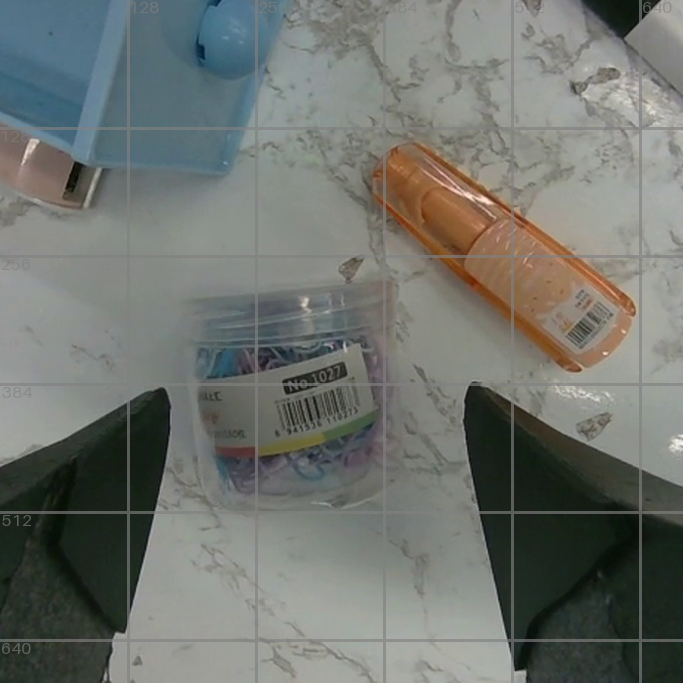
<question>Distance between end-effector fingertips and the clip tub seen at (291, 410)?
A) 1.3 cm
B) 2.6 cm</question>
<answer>A) 1.3 cm</answer>
